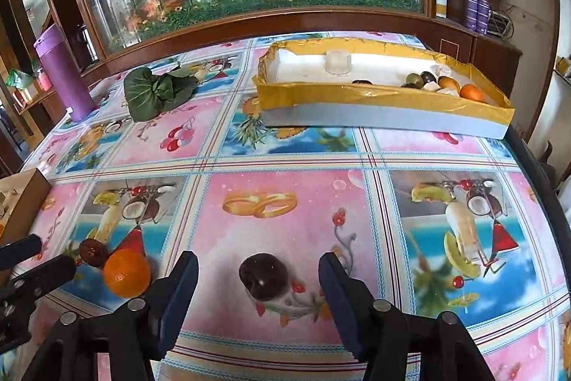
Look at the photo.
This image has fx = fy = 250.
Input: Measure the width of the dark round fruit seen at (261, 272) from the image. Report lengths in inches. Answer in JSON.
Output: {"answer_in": 0.9}
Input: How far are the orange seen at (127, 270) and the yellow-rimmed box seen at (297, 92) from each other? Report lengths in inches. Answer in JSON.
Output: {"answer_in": 7.3}
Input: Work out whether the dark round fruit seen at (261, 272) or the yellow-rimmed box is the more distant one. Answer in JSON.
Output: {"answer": "yellow-rimmed box"}
